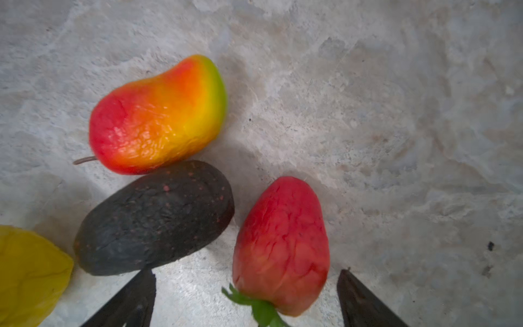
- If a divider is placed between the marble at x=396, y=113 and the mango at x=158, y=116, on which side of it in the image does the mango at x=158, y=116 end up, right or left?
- Left
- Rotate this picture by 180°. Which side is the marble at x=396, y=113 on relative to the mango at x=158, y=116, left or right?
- Left
